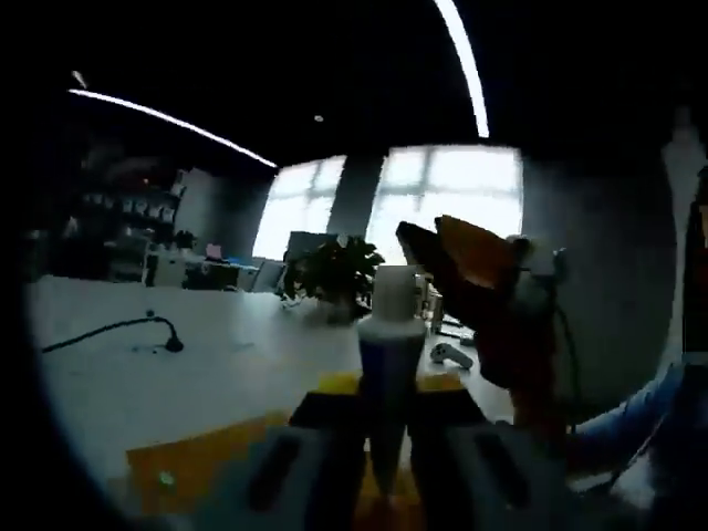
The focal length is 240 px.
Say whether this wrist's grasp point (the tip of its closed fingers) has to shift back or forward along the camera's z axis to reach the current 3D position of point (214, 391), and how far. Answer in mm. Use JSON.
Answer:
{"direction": "forward", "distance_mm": 122}

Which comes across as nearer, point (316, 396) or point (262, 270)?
point (316, 396)

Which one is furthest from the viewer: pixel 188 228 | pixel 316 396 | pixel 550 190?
pixel 188 228

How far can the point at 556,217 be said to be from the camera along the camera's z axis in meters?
1.83

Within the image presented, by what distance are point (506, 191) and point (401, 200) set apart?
1.25m

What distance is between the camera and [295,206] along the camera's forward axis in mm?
3500

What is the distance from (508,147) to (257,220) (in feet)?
14.08

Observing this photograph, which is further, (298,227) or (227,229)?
(227,229)

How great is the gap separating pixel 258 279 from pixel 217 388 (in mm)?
1974

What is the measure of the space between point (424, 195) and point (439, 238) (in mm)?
2684

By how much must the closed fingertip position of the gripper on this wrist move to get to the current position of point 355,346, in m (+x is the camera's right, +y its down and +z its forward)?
(-0.063, 0.165, 0.534)

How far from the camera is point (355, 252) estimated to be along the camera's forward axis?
97.7cm

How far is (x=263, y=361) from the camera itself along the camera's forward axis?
16.02 inches

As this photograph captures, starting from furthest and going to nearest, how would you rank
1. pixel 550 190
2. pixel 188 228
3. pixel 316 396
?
pixel 188 228, pixel 550 190, pixel 316 396

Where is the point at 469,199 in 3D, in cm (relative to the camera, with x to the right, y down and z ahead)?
(100.7, -80.7, 234.2)

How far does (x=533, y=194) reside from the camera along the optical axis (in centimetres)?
196.2

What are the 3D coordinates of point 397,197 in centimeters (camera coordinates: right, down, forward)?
(24.1, -92.3, 274.3)

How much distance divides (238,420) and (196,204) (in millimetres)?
5213

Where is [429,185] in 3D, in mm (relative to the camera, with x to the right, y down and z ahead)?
(610, -1034, 2569)

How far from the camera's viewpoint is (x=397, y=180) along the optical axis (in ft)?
9.06

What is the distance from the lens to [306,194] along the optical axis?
3419 millimetres

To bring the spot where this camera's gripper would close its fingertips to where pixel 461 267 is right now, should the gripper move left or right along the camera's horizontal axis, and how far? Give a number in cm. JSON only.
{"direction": "right", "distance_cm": 4.3}

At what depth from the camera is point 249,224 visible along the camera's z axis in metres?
4.26

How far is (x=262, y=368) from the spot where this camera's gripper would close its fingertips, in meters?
0.35

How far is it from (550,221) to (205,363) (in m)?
2.67

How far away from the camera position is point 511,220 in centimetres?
211.8

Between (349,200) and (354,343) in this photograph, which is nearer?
(354,343)
